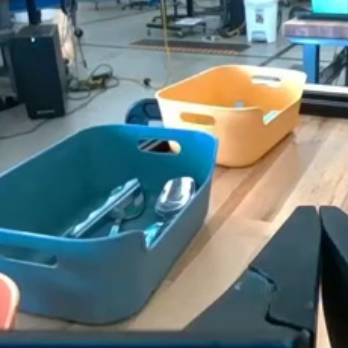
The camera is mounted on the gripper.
1. How far is the point at x=58, y=211 from where the picture was taken?
A. 3269mm
B. 1725mm
C. 480mm
D. 910mm
C.
2. Tell me the distance from the camera to the point at x=56, y=194.
A. 478mm
B. 259mm
A.
3. Which would the camera see as farther away: the point at x=221, y=183 or the point at x=148, y=18?
A. the point at x=148, y=18
B. the point at x=221, y=183
A.
4. Estimate how far from the lens the point at x=345, y=173 is.
A. 2600mm
B. 1197mm
C. 551mm
C.
5. Given 200mm, is the point at x=168, y=202 nearer the camera than that?
A. Yes
B. No
B.
6. Find the distance between the point at x=132, y=50 and the camera.
A. 8860mm
B. 5224mm
B.
7. Work out how far the point at x=148, y=18 is from the point at x=221, y=183.
A. 10415mm
B. 5400mm
B.
